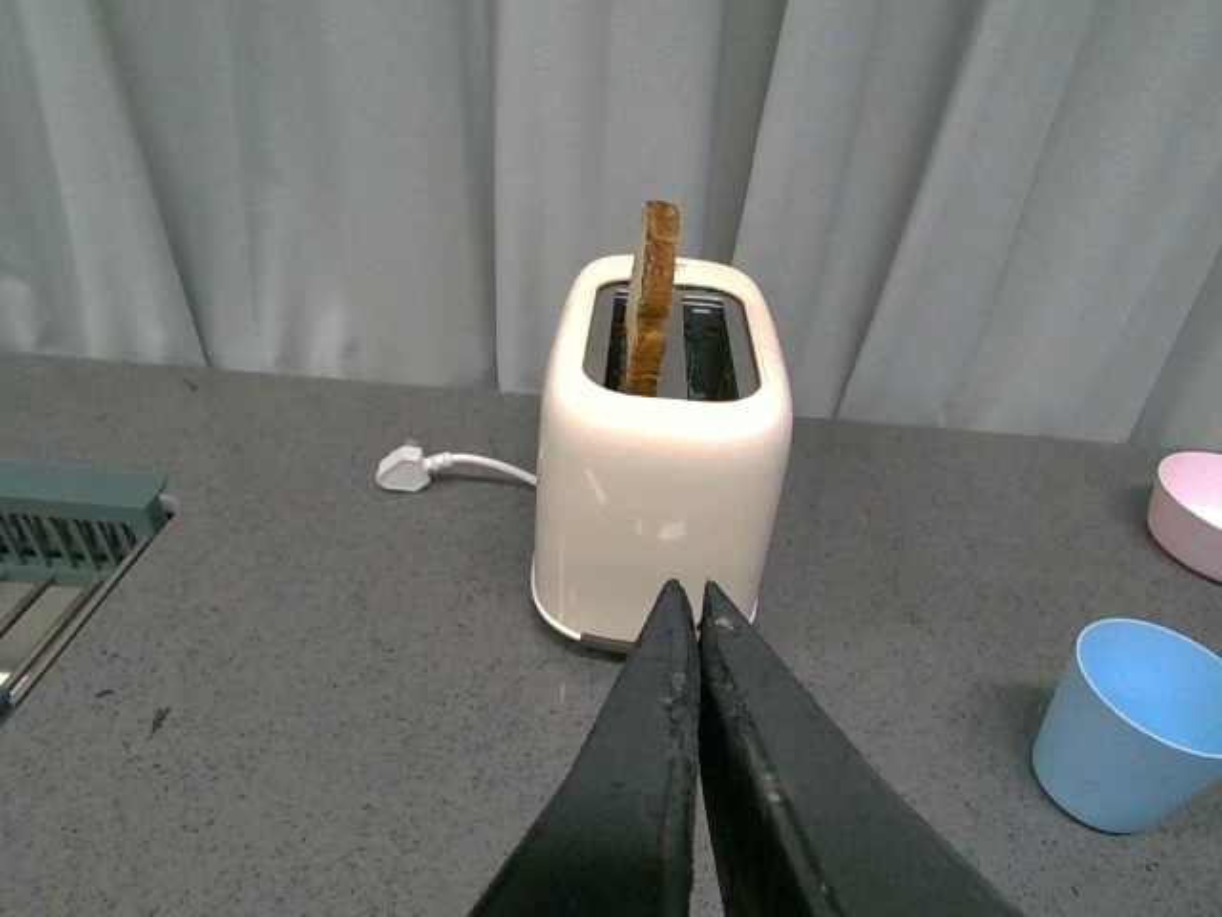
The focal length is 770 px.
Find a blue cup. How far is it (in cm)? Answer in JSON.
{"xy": [1131, 734], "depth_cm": 32.7}
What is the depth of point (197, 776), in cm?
37.0
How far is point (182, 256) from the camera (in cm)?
65.2
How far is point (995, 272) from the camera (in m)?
0.58
